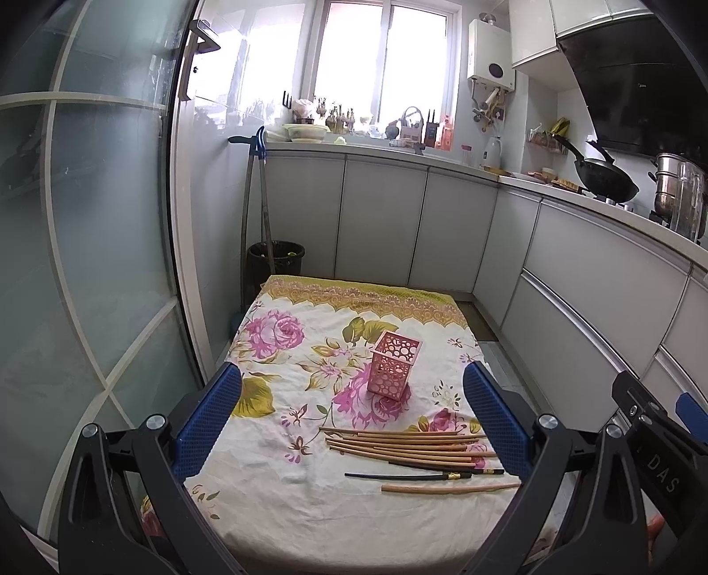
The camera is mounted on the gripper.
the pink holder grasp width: 7.1 cm
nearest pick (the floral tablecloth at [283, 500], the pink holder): the floral tablecloth
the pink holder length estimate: 12.3 cm
